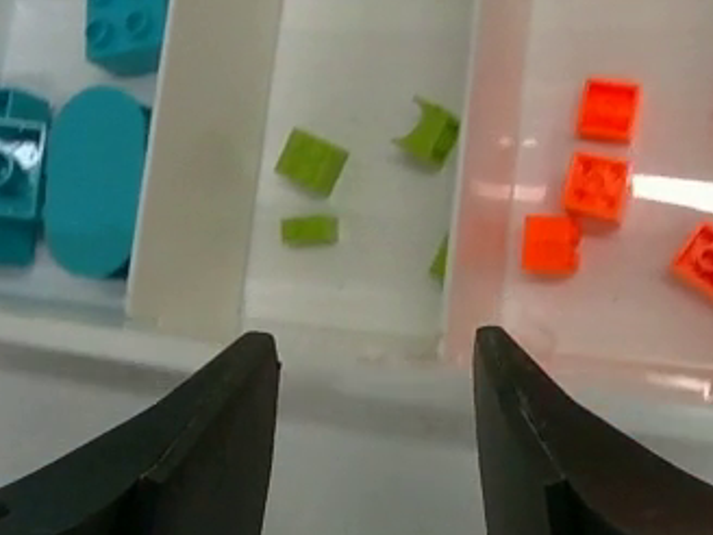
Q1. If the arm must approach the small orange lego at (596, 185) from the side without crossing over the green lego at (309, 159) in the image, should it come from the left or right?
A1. Right.

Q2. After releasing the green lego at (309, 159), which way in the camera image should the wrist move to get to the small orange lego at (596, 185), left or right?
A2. Right.

